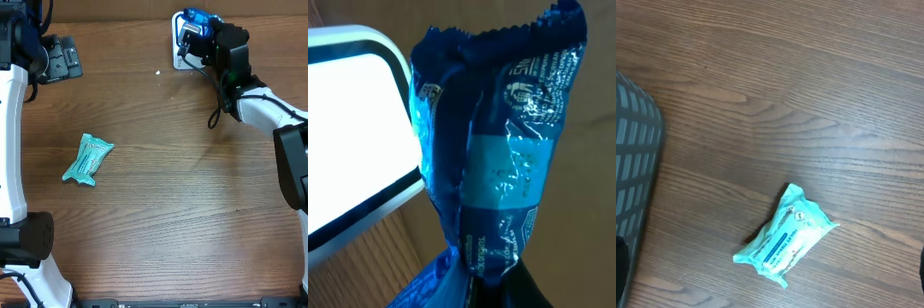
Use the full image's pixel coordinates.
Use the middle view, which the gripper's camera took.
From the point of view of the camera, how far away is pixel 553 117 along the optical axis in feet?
0.195

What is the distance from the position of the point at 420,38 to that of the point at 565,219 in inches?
6.93

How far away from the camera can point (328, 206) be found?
0.379ft

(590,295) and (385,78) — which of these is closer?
(385,78)

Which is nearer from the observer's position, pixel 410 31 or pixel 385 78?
pixel 385 78

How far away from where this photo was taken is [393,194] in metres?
0.137

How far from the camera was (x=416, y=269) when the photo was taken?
0.856 feet

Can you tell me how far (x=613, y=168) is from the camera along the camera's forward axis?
18.7cm

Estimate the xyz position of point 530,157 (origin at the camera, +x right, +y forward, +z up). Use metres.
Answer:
(0.015, 0.061, -0.001)

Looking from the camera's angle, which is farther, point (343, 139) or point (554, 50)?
point (343, 139)

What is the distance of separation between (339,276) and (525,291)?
0.569 feet

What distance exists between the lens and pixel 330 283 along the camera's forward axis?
0.188m

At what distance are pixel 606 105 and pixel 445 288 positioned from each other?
0.163 metres

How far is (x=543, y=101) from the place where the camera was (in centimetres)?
5.9

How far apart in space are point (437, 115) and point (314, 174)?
0.230 ft

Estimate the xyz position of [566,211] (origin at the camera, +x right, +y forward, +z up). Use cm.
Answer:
(8.2, 21.0, -4.5)

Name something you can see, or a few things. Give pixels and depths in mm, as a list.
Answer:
- white barcode scanner (311, 154): 111 mm
- blue packet (499, 154): 60 mm

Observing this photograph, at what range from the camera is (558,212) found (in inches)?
8.38
